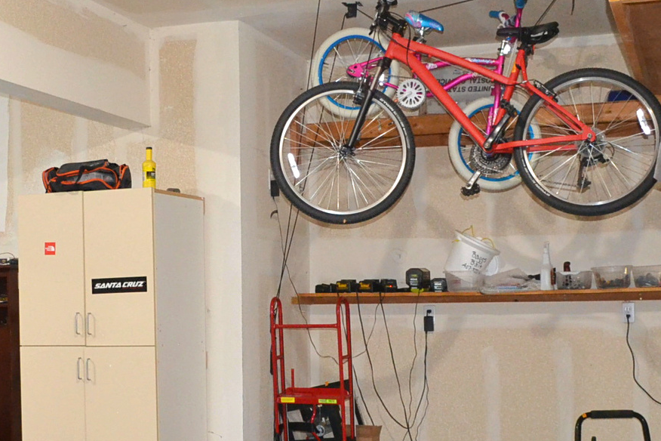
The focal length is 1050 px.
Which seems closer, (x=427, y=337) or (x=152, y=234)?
(x=152, y=234)

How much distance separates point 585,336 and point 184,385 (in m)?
2.32

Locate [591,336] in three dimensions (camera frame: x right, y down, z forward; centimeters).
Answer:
(144, 66, 605)

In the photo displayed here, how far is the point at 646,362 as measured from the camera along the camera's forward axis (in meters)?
5.95

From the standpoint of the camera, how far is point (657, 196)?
5.98 meters

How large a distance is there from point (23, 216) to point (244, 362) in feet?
4.49

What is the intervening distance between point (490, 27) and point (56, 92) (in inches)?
94.7

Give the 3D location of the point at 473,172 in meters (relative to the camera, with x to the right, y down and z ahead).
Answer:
(0.70, -0.23, 5.44)

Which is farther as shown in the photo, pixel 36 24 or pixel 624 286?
pixel 624 286

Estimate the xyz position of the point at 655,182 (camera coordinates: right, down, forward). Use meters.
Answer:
(1.27, -0.14, 4.39)

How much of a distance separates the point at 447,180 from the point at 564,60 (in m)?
0.91

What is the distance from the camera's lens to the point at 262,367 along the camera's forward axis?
18.9 ft

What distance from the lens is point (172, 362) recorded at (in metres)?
5.06

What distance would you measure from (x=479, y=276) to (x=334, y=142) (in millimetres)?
1509

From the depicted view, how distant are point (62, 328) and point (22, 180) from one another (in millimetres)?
1238

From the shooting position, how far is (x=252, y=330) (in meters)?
5.59

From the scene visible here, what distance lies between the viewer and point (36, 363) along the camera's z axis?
5.03 m

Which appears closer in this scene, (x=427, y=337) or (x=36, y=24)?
(x=36, y=24)

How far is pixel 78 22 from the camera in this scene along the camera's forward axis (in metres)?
4.92

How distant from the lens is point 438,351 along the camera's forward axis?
20.6ft

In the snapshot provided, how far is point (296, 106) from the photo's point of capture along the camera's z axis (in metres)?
4.70
